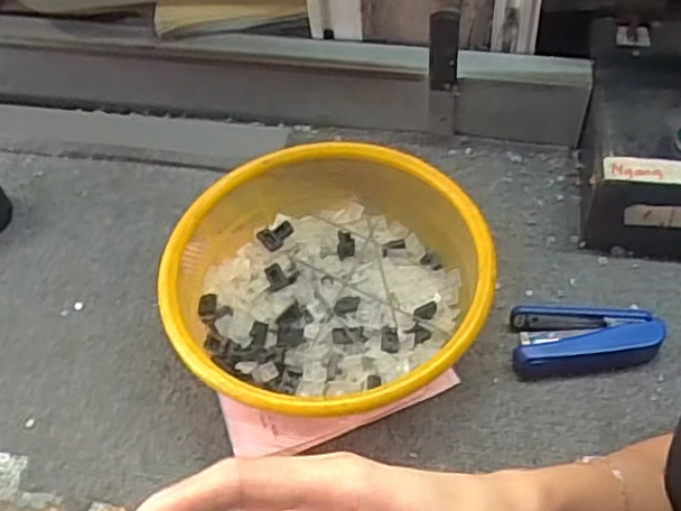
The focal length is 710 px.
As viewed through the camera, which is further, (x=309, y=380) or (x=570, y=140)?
(x=570, y=140)

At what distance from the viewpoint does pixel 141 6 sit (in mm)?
685

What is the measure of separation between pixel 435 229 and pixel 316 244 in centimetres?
9.9

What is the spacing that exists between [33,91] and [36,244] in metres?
0.19

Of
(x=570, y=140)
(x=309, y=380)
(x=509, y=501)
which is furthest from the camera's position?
(x=570, y=140)

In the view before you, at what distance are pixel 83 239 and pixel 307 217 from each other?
0.20 metres

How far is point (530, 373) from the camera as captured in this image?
52.1 centimetres

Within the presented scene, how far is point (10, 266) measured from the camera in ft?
2.07

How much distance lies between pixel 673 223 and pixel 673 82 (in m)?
0.13

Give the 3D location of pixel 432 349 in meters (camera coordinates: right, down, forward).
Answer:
(0.068, 0.069, 0.522)

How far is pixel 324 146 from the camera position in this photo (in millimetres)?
579

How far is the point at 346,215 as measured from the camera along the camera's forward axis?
607mm

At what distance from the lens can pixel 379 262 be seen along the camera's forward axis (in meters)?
0.58

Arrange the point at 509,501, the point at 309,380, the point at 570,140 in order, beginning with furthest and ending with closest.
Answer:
the point at 570,140 > the point at 309,380 > the point at 509,501

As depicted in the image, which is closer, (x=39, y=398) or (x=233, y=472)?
(x=233, y=472)

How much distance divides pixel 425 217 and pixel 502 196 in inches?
3.95

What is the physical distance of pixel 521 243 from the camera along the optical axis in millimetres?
596

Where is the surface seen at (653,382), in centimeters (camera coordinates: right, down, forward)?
(23.0, 9.4, 51.0)

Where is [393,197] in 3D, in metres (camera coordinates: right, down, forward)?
(0.044, -0.048, 0.588)

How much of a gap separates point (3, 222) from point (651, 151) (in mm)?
556

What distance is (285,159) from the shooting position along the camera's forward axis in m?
0.58

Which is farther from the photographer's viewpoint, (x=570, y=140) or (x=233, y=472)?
(x=570, y=140)

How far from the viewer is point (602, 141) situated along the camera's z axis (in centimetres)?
55.4
